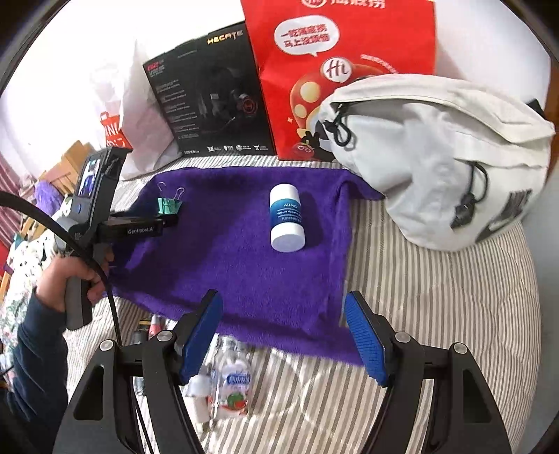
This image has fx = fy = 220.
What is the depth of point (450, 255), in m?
0.205
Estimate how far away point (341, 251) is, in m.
0.197
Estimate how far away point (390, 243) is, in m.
0.230
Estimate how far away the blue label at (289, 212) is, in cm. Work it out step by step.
True size ≈ 3.3 cm
Opposite edges: (270, 214), (300, 211)
Apparent size = √((300 − 270)² + (214 − 211)²) = 30 px
Distance = focal length × true size / apparent size = 220 × 3.3 / 30 = 24.2 cm
